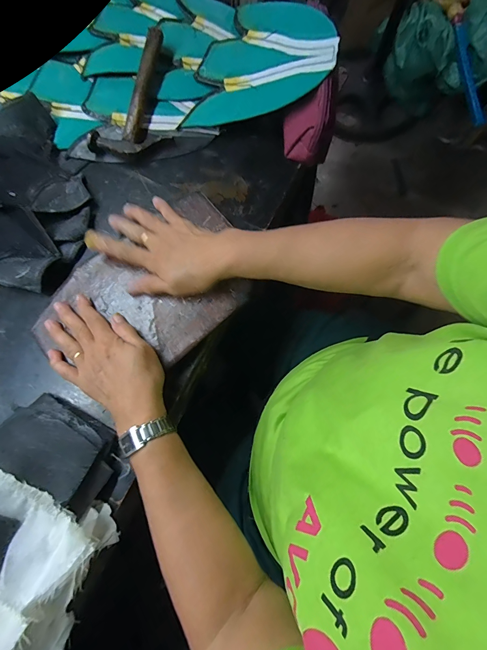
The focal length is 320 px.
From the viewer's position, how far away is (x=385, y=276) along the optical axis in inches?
13.10

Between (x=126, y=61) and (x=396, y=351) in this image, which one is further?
(x=126, y=61)

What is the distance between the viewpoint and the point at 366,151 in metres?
1.316

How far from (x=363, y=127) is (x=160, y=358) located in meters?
1.499

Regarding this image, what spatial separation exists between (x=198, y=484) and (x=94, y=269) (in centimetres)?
28.2

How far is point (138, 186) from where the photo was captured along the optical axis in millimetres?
455

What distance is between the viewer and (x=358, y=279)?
13.51 inches

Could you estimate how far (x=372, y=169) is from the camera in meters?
1.343

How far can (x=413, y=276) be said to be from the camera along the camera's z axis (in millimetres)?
315

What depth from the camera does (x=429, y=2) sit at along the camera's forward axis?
3.844ft

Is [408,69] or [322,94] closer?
[322,94]

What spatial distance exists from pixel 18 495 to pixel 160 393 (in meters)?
0.165

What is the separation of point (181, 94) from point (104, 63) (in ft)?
0.411

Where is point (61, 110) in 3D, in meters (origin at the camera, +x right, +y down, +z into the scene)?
(-0.262, -0.309, 0.461)

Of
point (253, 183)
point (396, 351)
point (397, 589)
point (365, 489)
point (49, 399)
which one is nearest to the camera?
point (397, 589)

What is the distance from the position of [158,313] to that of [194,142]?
26.3 cm

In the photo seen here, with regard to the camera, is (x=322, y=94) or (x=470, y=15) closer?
(x=322, y=94)

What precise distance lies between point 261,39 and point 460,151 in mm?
1260

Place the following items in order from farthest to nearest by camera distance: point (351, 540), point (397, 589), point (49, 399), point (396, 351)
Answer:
point (49, 399), point (396, 351), point (351, 540), point (397, 589)

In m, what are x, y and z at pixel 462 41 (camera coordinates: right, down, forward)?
(0.733, -0.946, 1.069)

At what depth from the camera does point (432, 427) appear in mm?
192

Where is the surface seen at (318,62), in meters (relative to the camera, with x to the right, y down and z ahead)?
(0.097, -0.338, 0.413)

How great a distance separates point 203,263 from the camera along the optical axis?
345 mm
